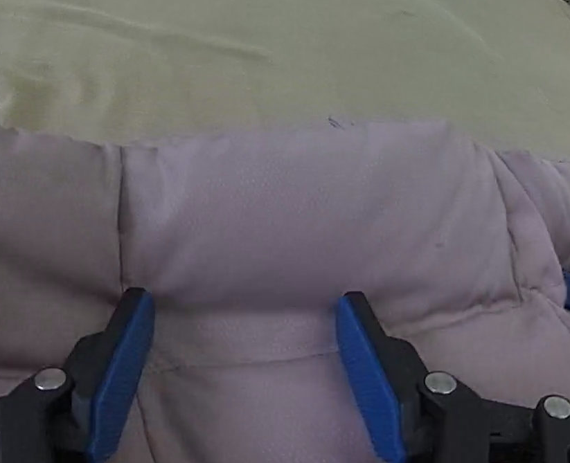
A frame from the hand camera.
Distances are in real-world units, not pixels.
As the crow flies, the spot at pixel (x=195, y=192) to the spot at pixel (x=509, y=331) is 120 millimeters.
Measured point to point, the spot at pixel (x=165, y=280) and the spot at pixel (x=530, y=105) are 430 millimeters apart.
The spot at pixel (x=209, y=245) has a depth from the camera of 114 millimeters.
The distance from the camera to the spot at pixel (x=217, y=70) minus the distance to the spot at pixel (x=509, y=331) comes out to 70 millimeters.
